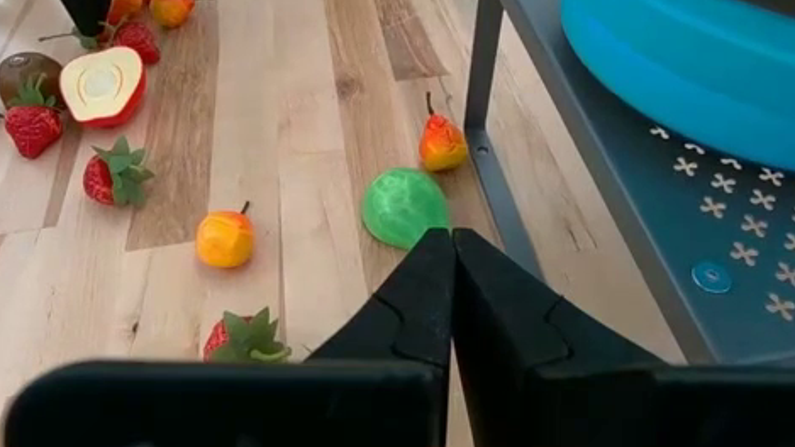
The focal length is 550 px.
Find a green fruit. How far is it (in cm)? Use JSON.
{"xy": [404, 205], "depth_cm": 31.0}
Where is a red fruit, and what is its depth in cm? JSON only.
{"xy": [34, 122], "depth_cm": 35.7}
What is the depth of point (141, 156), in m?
0.330
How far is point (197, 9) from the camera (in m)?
0.482
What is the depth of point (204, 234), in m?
0.295
